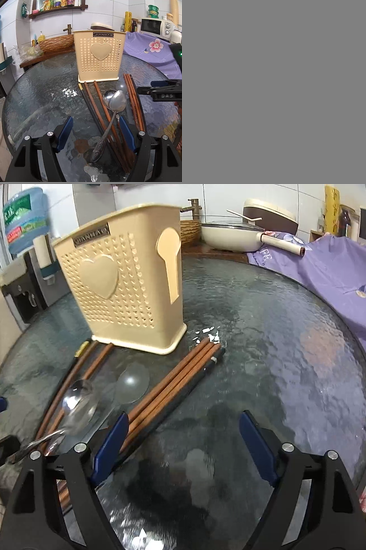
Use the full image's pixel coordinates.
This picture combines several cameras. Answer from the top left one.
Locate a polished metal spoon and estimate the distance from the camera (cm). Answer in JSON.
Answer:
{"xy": [116, 103], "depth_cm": 17.3}

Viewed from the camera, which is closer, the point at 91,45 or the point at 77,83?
the point at 91,45

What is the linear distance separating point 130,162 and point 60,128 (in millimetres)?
114

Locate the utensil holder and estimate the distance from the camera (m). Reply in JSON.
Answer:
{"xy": [98, 56], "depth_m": 0.216}

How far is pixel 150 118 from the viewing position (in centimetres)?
15.4

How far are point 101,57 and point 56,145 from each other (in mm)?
218

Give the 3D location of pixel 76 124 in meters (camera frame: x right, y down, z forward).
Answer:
(-0.029, 0.066, 0.157)

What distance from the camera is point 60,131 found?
0.080 m

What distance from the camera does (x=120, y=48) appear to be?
208 millimetres

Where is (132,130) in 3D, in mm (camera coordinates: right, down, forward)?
(44, 42, 77)

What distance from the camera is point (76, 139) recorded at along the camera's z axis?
0.132 m

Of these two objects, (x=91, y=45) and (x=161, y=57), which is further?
(x=161, y=57)

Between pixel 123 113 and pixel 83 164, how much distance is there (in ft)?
0.424

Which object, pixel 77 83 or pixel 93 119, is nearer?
pixel 93 119

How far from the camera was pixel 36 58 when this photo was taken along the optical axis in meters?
0.622

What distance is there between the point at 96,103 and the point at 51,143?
149 millimetres

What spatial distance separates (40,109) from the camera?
0.186m

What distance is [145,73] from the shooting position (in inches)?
12.91

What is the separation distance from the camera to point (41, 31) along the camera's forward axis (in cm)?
75.7
